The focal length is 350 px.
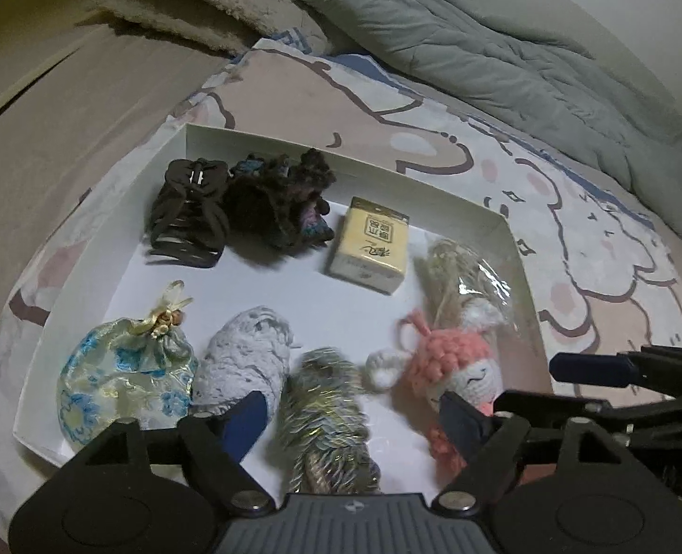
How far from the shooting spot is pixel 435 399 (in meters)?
0.201

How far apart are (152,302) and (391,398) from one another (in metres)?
0.174

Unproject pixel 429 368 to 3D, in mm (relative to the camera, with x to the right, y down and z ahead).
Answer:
(53, 54, 200)

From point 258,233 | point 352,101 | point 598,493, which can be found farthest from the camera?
point 352,101

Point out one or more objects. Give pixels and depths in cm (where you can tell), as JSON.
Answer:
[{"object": "yellow card pack", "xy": [371, 250], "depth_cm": 26.1}, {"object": "white shallow box", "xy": [270, 137]}, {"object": "knotted blue-gold cord", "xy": [326, 415]}, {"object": "grey quilt", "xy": [519, 67], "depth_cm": 65.7}, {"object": "clear bag", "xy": [467, 278]}, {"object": "bear-print sheet", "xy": [590, 236], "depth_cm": 46.1}]

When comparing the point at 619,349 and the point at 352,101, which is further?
the point at 352,101

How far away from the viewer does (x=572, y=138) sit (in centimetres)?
66.2

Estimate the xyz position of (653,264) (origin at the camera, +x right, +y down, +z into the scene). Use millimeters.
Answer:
(630, -50, 505)

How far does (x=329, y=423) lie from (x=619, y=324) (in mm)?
427

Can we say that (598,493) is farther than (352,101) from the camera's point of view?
No

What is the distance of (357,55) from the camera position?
506 mm

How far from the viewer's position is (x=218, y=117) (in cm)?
33.5

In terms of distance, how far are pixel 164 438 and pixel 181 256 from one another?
0.176m

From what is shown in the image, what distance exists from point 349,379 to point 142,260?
0.172m

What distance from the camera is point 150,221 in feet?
0.750

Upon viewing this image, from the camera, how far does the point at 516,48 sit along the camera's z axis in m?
0.742

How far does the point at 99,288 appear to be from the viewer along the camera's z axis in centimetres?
18.8

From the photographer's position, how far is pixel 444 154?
1.443 ft
